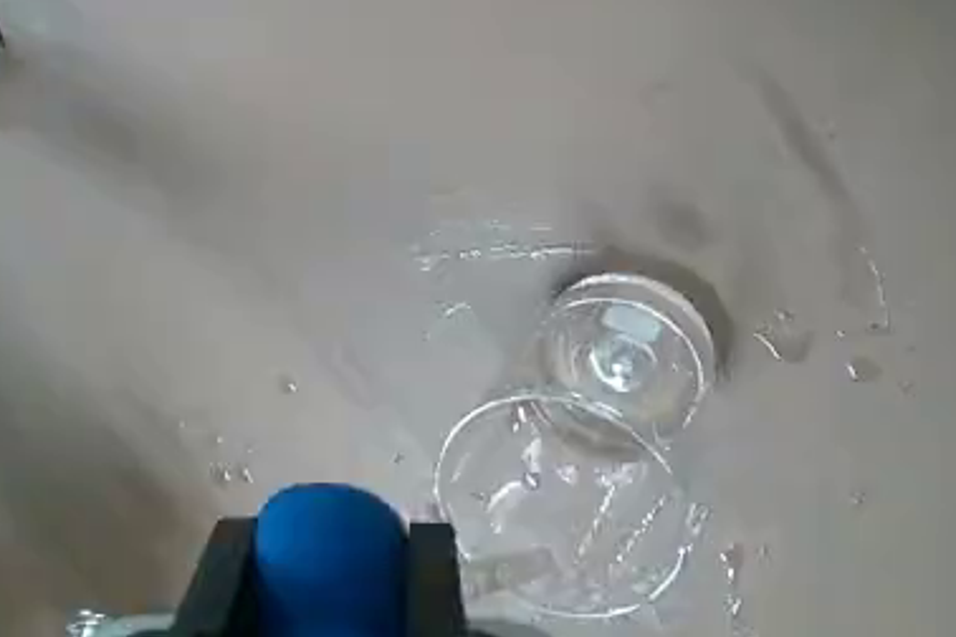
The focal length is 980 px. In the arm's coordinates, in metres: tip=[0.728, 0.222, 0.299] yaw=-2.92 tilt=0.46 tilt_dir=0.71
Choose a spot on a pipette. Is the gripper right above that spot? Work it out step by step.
Pipette: at (332, 607)
Spot straight below the gripper: (654, 146)
Offset right in the image: about 0.010 m (measured parallel to the ground, though from here the point appears left of the landing spot)
Offset up in the image: about 0.011 m (measured parallel to the ground, though from here the point appears below the landing spot)
Image right, in the arm's axes = (cos(yaw), sin(yaw)) = (cos(-2.92), sin(-2.92)) = (-0.976, -0.220)
Image up, in the arm's axes = (-sin(yaw), cos(yaw)) = (0.220, -0.976)
Move = offset right * image right + offset up * image up = 0.010 * (-0.976, -0.220) + 0.011 * (0.220, -0.976) = (-0.007, -0.013) m
New position = tip + move = (0.728, 0.222) + (-0.007, -0.013) = (0.721, 0.209) m
Length of the move = sqrt((-0.007)^2 + (-0.013)^2) = 0.015 m
Lined up (within 0.02 m)? 0.015 < 0.02, so yes
